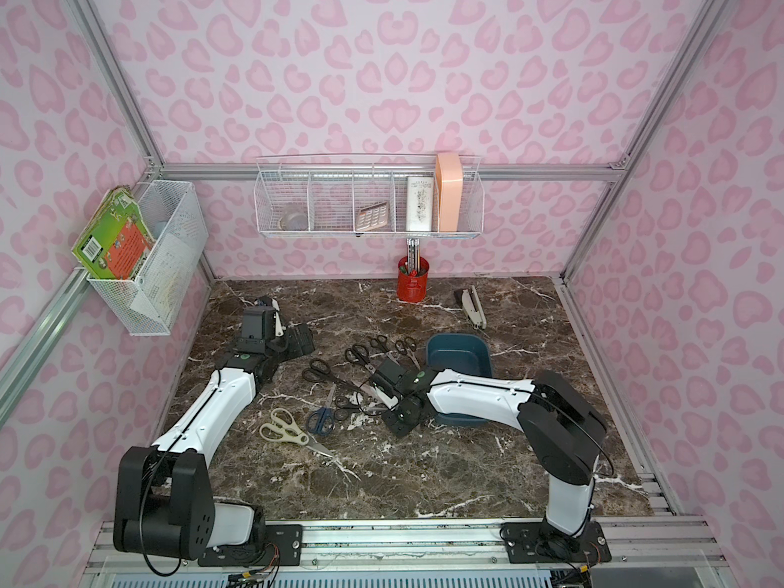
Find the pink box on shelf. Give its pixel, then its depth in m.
(449, 163), 0.843 m
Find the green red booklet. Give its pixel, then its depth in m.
(115, 243), 0.733 m
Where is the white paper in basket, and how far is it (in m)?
(161, 287), 0.840 m
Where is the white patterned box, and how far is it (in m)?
(419, 190), 0.940 m
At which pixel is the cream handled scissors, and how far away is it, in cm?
(284, 429), 90.2 cm
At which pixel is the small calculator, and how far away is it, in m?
(376, 216), 0.952 m
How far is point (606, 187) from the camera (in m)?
1.021
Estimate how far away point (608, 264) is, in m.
1.088
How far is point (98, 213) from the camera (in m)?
0.688
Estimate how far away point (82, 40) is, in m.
0.729
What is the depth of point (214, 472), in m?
0.848
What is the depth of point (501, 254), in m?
1.209
